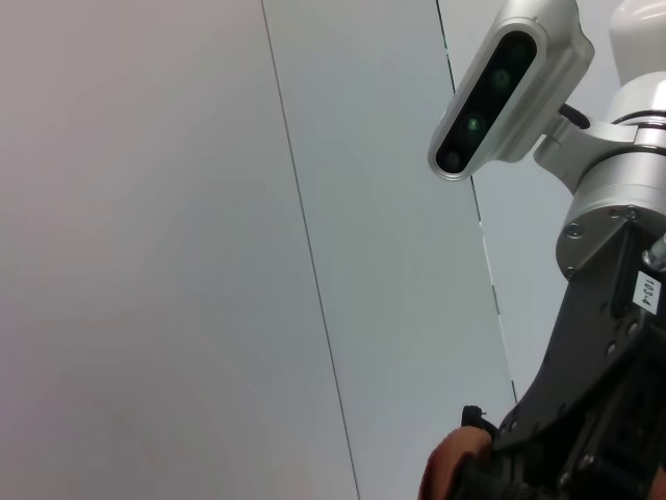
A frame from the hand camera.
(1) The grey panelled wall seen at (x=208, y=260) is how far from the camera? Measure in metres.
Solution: 0.561 metres
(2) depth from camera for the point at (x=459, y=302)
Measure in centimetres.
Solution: 86.4 centimetres
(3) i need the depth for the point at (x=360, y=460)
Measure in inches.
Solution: 26.8 inches
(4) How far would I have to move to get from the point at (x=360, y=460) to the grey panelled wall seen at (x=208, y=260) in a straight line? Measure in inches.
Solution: 11.2 inches
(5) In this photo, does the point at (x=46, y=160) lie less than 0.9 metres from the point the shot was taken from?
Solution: Yes
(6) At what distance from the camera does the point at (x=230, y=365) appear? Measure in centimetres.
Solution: 56.4 centimetres
